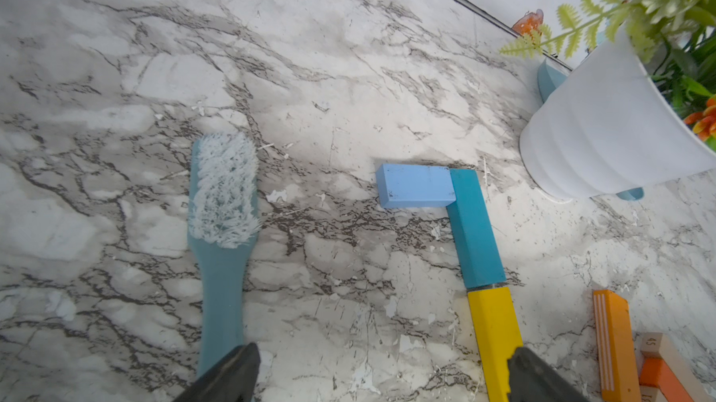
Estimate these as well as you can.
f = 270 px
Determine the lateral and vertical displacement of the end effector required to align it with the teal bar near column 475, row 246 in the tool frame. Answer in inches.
2.9 right, 1.2 down
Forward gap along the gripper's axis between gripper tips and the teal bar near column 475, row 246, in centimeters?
10.8
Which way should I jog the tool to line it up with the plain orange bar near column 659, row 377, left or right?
right
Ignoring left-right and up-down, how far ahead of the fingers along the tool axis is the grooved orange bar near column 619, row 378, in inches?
2.9
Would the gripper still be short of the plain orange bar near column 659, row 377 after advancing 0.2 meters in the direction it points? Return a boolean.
False
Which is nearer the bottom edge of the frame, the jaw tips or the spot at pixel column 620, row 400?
The spot at pixel column 620, row 400
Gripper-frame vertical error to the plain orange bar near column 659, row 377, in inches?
5.9 down
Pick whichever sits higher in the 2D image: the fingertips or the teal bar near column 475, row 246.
The teal bar near column 475, row 246
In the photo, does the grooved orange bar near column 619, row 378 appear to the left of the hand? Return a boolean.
False
